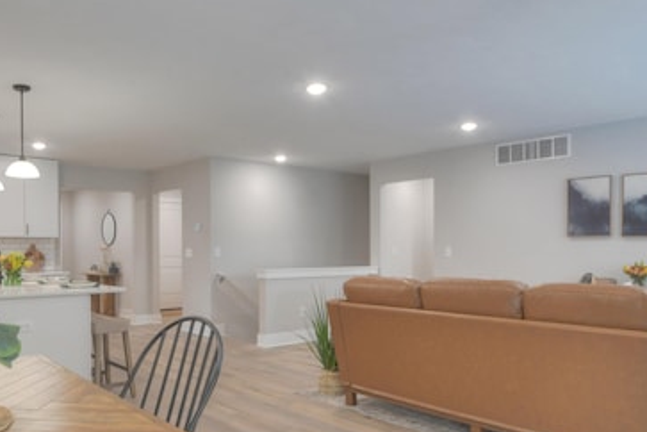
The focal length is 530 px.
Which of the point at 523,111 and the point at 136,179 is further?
the point at 136,179

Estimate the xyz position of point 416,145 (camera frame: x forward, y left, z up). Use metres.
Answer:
(6.52, -1.03, 0.80)

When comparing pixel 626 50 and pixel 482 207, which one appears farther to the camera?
pixel 482 207

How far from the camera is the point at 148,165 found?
732cm

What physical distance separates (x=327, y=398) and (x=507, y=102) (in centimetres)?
284

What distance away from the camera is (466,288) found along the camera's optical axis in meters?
3.23

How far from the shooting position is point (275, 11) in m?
2.80

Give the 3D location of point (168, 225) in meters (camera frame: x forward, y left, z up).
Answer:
(9.12, 2.75, -0.18)

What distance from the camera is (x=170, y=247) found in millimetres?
9161

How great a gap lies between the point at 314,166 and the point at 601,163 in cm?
361

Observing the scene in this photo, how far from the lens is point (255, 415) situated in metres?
3.56

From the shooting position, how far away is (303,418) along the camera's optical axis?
3.53 meters

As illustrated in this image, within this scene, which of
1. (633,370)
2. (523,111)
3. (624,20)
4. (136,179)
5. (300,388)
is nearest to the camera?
(633,370)

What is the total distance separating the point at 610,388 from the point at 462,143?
4.13 meters

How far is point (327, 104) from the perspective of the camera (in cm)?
458

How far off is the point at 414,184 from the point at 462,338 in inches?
213

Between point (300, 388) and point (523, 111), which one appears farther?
point (523, 111)

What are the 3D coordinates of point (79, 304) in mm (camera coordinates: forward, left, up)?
(3695, 1806, -649)

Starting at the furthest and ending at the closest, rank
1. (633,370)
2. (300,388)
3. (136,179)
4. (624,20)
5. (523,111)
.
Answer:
(136,179) > (523,111) > (300,388) > (624,20) > (633,370)

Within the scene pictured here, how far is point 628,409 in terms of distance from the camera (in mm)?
2682

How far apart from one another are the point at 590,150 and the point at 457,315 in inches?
132

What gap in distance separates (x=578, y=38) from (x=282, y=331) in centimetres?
421

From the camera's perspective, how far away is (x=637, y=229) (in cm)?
548
